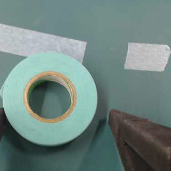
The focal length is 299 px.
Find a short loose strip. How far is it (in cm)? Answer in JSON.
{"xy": [147, 56], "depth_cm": 18.6}
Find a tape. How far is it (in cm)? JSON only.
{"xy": [49, 98], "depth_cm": 18.0}
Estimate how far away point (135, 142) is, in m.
0.125
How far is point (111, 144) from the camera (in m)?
0.175
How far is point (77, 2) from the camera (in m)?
0.194
